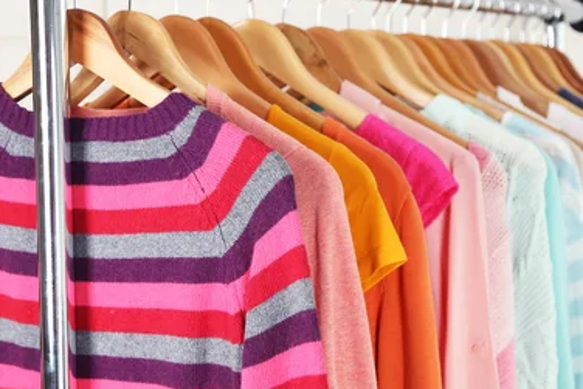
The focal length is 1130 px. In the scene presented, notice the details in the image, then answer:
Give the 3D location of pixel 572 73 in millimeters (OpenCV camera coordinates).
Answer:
(446, -191, 1784)

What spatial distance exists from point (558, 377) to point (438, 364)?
254 millimetres

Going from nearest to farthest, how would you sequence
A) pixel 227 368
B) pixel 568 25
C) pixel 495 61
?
pixel 227 368 < pixel 495 61 < pixel 568 25

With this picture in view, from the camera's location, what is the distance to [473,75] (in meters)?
1.61

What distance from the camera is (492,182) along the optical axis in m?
1.26

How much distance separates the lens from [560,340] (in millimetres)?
1325

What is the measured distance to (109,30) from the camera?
105 cm

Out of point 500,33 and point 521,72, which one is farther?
point 500,33

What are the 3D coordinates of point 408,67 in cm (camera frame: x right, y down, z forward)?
(15, -16, 145)

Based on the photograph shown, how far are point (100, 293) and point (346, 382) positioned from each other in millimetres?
245

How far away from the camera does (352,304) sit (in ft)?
3.32

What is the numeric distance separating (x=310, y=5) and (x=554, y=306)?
90 centimetres

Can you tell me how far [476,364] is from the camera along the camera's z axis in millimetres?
1212

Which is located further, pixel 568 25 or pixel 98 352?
pixel 568 25

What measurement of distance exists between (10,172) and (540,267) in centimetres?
60

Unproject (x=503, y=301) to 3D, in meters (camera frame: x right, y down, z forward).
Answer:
(0.23, 0.12, 1.25)

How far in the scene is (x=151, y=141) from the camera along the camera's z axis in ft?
3.35

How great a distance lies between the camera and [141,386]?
1.05 m

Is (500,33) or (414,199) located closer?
(414,199)

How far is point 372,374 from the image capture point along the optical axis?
104 centimetres

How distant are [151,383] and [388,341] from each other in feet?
0.83

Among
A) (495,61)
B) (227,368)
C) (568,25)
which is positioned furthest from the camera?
(568,25)

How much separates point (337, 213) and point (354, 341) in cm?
12
